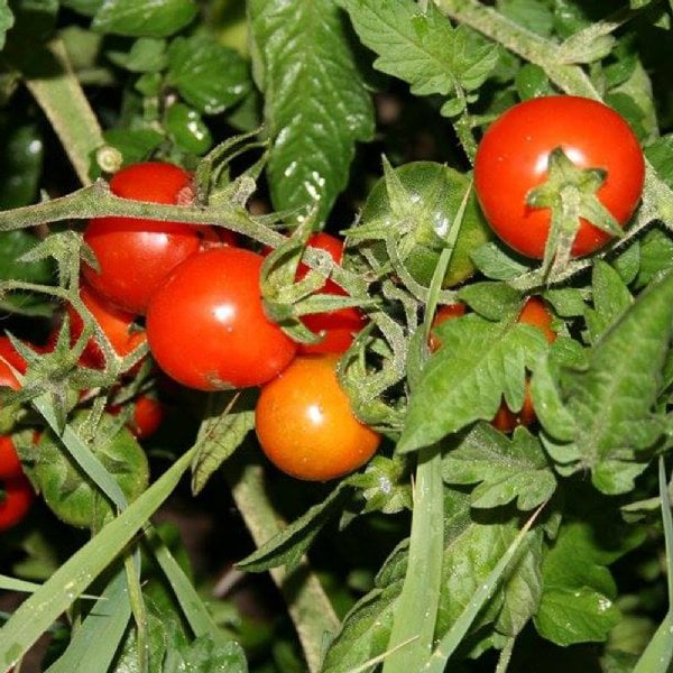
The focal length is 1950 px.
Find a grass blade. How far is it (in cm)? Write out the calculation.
Location: (420, 572)
Endpoints: (406, 671), (435, 446)
Span in pixels = √((435 - 406)² + (671 - 446)²) = 227 px
Actual span ≈ 4.3 cm
Distance from the camera = focal length × actual span / span in pixels = 1950 × 4.3 / 227 = 36.9 cm
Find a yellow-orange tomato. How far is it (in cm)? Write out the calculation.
Location: (312, 422)
Endpoints: (283, 371), (341, 476)
Span in pixels = √((341 - 283)² + (476 - 371)²) = 120 px
Actual span ≈ 2.4 cm
Distance from the camera = focal length × actual span / span in pixels = 1950 × 2.4 / 120 = 39.0 cm
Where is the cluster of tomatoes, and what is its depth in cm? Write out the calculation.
Location: (223, 325)
Endpoints: (102, 218), (367, 458)
Span in pixels = √((367 - 102)² + (458 - 218)²) = 358 px
Actual span ≈ 7.2 cm
Distance from the camera = focal length × actual span / span in pixels = 1950 × 7.2 / 358 = 39.2 cm
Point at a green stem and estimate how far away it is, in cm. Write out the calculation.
Location: (294, 582)
Endpoints: (242, 468), (319, 667)
Span in pixels = √((319 - 242)² + (667 - 468)²) = 213 px
Actual span ≈ 5.2 cm
Distance from the camera = focal length × actual span / span in pixels = 1950 × 5.2 / 213 = 47.6 cm
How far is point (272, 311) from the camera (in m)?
0.37
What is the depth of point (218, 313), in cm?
37.7
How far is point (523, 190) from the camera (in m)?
0.36
